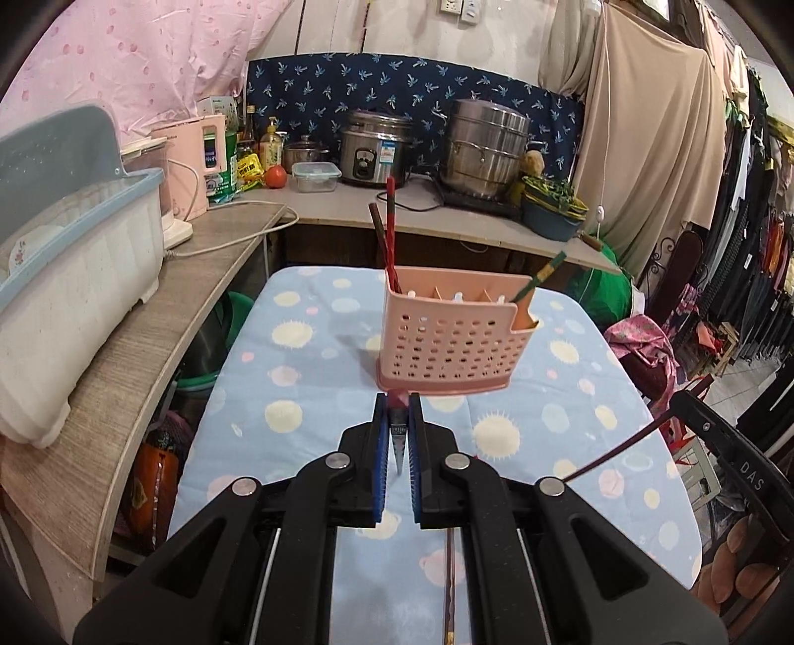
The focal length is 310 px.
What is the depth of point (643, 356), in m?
0.919
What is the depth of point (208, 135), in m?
0.534
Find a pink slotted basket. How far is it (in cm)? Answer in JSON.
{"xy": [448, 342], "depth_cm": 33.0}
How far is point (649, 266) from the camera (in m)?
1.124
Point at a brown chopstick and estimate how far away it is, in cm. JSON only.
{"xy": [377, 222], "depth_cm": 31.3}
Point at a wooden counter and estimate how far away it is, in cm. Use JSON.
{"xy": [163, 297], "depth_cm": 35.4}
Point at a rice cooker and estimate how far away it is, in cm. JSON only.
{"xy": [375, 154], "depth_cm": 86.8}
